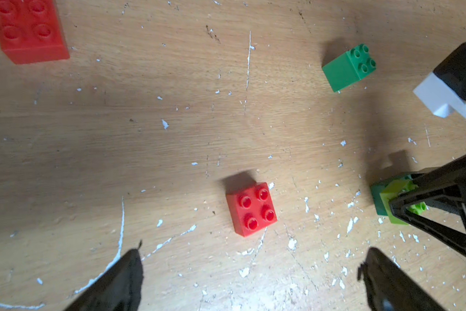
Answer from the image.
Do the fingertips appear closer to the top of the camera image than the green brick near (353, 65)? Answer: No.
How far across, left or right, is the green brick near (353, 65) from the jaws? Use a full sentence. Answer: Taken left-right from the claw, the green brick near (353, 65) is located 11.0 centimeters to the right.
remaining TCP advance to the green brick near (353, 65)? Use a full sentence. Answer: The fingertips would draw even with the green brick near (353, 65) after a forward move of 18.9 centimeters.
